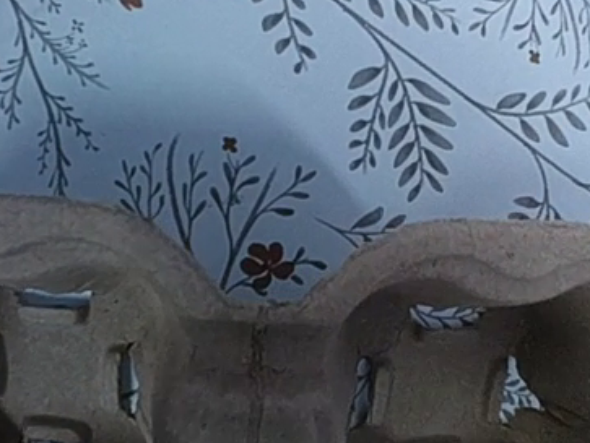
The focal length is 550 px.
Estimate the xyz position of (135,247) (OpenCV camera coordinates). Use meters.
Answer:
(-0.029, 0.005, 0.098)

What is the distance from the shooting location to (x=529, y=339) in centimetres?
14.7

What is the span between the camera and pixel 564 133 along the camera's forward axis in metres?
0.151

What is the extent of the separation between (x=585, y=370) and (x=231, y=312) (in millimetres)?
90

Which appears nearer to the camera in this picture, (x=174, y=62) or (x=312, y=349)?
(x=312, y=349)

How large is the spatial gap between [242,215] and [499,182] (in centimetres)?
7.3

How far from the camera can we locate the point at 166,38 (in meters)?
0.137

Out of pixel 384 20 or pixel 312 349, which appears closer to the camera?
pixel 312 349

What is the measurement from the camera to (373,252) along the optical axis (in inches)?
4.07

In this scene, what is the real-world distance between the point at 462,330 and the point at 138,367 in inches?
3.47

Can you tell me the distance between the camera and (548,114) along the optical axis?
0.150 meters

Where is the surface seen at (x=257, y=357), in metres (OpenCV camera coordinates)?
(-0.007, 0.026, 0.104)

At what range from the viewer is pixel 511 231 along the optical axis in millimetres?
107

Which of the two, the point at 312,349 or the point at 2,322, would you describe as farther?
the point at 2,322

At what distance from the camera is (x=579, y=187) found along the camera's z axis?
153mm

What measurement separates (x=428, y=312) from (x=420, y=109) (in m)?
0.055

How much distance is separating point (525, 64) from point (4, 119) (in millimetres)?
148

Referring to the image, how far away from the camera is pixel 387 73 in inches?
5.66

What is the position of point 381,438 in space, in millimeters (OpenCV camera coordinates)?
(26, 62, 151)

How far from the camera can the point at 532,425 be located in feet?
0.459

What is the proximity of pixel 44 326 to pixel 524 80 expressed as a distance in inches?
5.96
